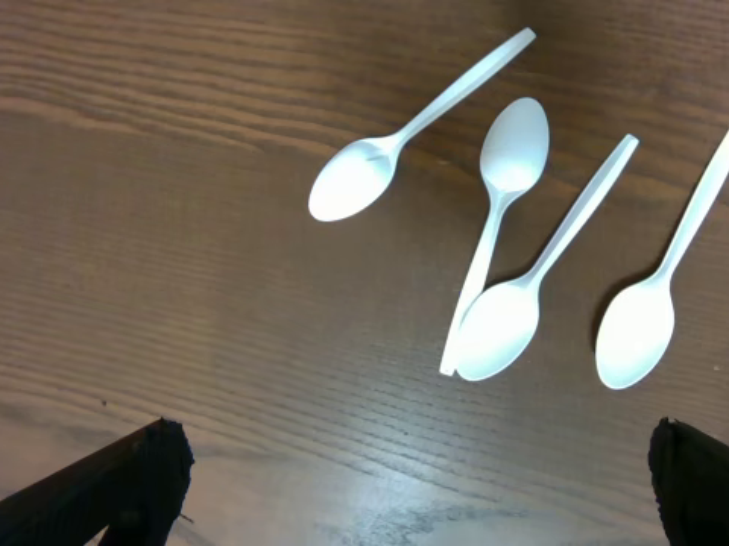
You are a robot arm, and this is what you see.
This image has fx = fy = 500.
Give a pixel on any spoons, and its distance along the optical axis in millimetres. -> (x=509, y=288), 272 mm
